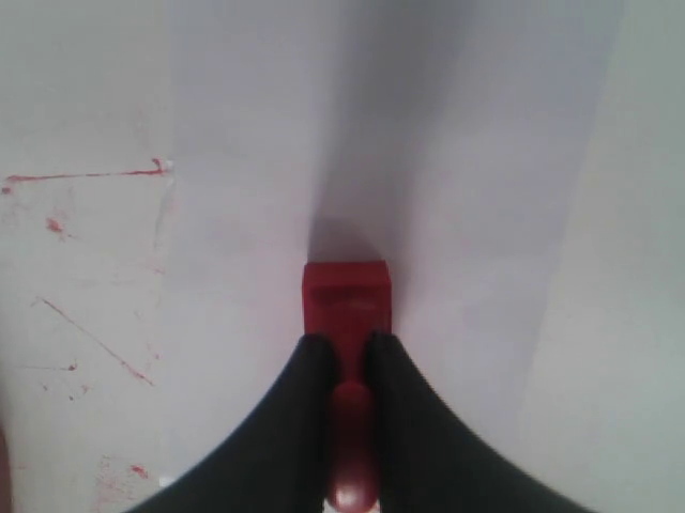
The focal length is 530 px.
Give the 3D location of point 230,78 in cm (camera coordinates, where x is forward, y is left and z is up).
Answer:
(11.9, 2.5, 3.5)

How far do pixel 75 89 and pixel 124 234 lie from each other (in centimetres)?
3.5

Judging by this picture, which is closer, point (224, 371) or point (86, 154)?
point (86, 154)

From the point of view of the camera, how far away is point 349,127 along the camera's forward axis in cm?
12.2

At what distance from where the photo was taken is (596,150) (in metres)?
0.124

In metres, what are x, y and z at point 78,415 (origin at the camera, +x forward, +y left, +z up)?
(0.150, 0.074, -0.051)

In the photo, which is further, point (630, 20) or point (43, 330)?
point (43, 330)

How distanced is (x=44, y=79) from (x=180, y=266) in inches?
2.04

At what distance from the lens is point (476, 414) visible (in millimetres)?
148

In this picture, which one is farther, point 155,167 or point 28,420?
point 28,420

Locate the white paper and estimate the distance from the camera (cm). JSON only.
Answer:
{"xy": [451, 160], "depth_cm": 12.5}

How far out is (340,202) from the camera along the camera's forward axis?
0.128m

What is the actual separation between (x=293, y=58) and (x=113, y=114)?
1.69 inches

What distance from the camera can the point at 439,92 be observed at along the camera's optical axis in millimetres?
120

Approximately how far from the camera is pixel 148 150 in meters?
0.124

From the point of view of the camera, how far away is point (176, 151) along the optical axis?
0.406 feet

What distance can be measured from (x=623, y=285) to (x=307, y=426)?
3.79 inches

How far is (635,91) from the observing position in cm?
12.0
